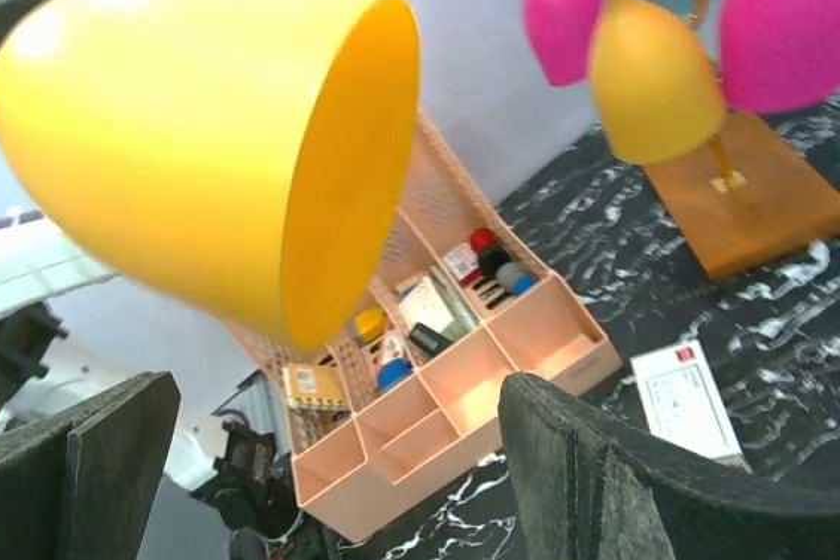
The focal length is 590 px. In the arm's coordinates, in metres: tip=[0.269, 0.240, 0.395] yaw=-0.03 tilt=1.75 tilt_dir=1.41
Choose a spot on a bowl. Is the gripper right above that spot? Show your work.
Bowl: at (207, 137)
Where the gripper would land: (332, 381)
Error right in the picture ~ 0.019 m (measured parallel to the ground, though from here the point appears left of the landing spot)
Error up in the picture ~ 0.001 m
Picture right, in the arm's axes = (cos(yaw), sin(yaw)) = (cos(-0.03), sin(-0.03)) = (1.000, -0.030)
Picture up, in the arm's axes = (-sin(yaw), cos(yaw)) = (0.030, 1.000)
Move = error right * picture right + error up * picture up = 0.019 * (1.000, -0.030) + 0.001 * (0.030, 1.000) = (0.019, 0.000) m
Goal = tip + move = (0.269, 0.240) + (0.019, 0.000) = (0.288, 0.240) m
Length of the move = sqrt(0.019**2 + 0.000**2) = 0.019 m
Lined up (within 0.02 m)? 0.019 < 0.02, so yes
